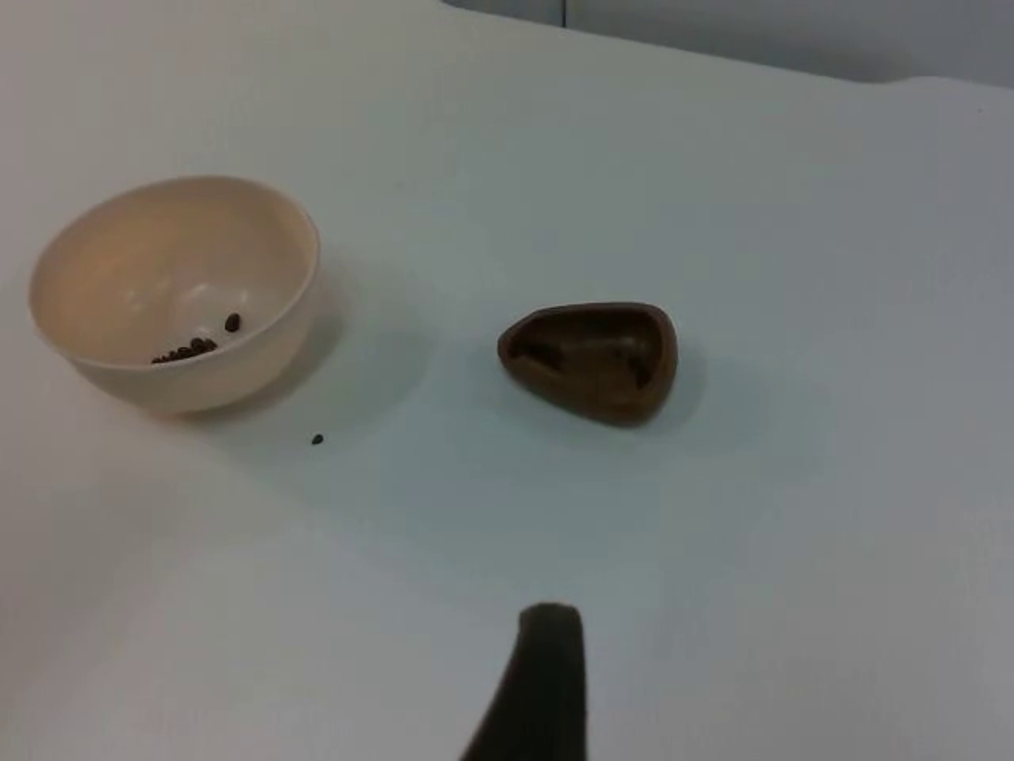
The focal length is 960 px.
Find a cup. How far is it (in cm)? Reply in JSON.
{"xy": [590, 359], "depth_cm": 52.3}
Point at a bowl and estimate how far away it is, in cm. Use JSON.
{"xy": [176, 286], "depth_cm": 55.9}
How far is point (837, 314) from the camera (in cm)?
54.7
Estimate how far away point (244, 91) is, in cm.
73.0
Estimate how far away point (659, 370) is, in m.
0.490
